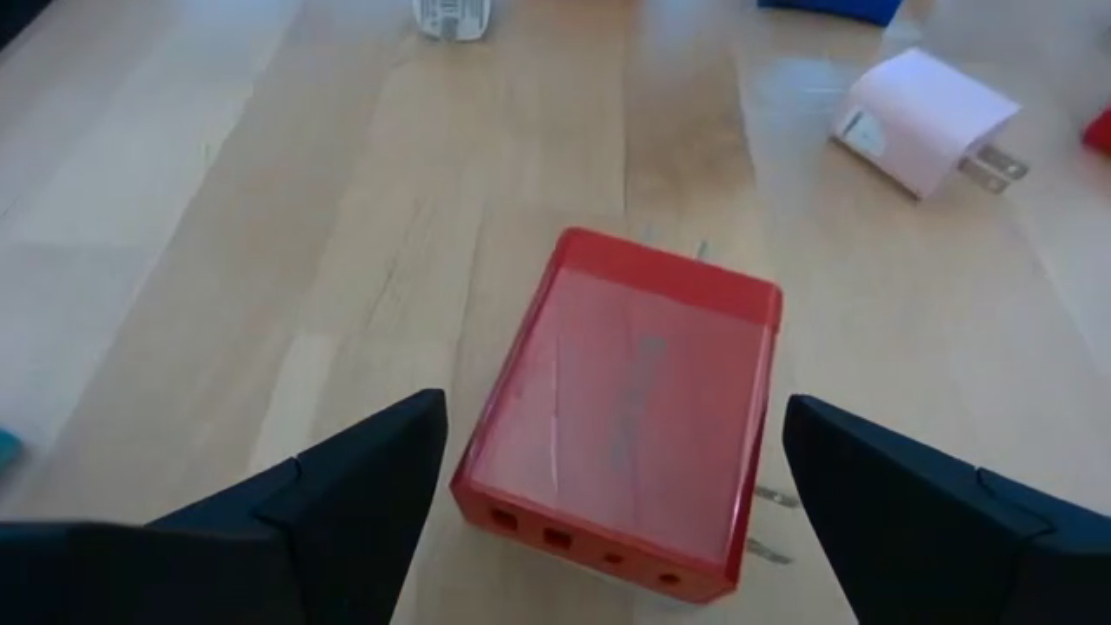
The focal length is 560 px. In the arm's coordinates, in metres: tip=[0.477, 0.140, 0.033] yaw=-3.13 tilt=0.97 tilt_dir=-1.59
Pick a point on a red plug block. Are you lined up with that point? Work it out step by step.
Red plug block: at (627, 417)
Where the gripper would land if lowered vertically: (612, 416)
Gap right in the picture ≈ 0.000 m
Gap up in the picture ≈ -0.009 m
Picture right, in the arm's axes = (cos(yaw), sin(yaw)) = (cos(-3.13), sin(-3.13)) = (-1.000, -0.012)
Picture up, in the arm's axes = (-sin(yaw), cos(yaw)) = (0.012, -1.000)
Move = gap right * picture right + gap up * picture up = 0.000 * (-1.000, -0.012) + (-0.009) * (0.012, -1.000) = (0.000, 0.009) m
Goal = tip + move = (0.477, 0.140) + (0.000, 0.009) = (0.477, 0.149) m
Length of the move = sqrt(0.000^2 + 0.009^2) = 0.009 m
Lined up (within 0.02 m)? 0.009 < 0.02, so yes
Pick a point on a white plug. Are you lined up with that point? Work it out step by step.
White plug: at (919, 120)
Where the gripper would land if lowered vertically: (612, 416)
Gap right in the picture ≈ 0.110 m
Gap up in the picture ≈ 0.115 m
Picture right, in the arm's axes = (cos(yaw), sin(yaw)) = (cos(-3.13), sin(-3.13)) = (-1.000, -0.012)
Picture up, in the arm's axes = (-sin(yaw), cos(yaw)) = (0.012, -1.000)
Move = gap right * picture right + gap up * picture up = 0.110 * (-1.000, -0.012) + 0.115 * (0.012, -1.000) = (-0.109, -0.116) m
Goal = tip + move = (0.477, 0.140) + (-0.109, -0.116) = (0.368, 0.024) m
Length of the move = sqrt((-0.109)^2 + (-0.116)^2) = 0.159 m
Lined up (within 0.02 m)? 0.159 >= 0.02, so no
